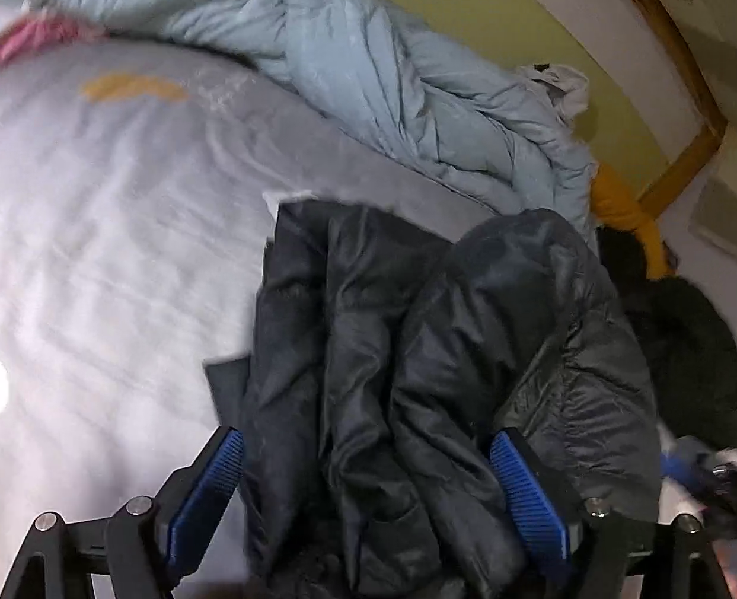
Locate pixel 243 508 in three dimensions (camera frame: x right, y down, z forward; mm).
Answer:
(-52, 85, 125)

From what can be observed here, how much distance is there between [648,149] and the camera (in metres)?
0.953

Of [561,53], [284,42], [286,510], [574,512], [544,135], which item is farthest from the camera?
[561,53]

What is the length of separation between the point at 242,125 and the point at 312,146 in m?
0.103

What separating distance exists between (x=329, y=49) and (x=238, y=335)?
1.624ft

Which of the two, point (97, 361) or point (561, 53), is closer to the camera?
point (97, 361)

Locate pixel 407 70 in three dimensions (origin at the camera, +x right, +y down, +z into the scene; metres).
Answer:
(0.061, -0.359, 0.486)

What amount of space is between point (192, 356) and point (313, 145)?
366mm

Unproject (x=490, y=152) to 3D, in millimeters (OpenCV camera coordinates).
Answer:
(233, -287, 638)

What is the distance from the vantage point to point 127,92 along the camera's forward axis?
0.285m

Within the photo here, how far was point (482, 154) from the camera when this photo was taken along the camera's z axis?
2.078ft

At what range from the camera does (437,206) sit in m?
0.525

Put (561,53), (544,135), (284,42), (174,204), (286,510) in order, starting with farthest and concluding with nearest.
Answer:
(561,53) → (544,135) → (284,42) → (174,204) → (286,510)

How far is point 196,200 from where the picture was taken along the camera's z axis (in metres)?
0.240

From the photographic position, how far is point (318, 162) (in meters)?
0.418

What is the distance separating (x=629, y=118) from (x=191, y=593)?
1.446m

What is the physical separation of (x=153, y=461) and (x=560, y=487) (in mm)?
144

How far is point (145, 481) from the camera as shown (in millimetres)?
110

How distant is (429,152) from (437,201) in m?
0.100

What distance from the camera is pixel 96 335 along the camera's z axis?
13.4cm

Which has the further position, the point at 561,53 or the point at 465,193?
the point at 561,53

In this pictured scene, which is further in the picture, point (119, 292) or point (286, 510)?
point (119, 292)

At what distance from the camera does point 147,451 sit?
11.9cm
